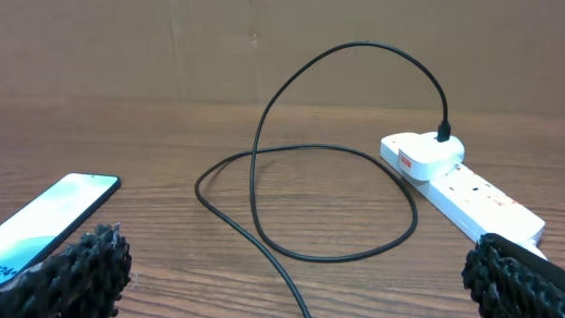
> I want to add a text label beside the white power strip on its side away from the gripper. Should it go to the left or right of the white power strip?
Right.
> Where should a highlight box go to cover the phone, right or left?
Left.
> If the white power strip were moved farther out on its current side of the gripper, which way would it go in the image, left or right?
Right.
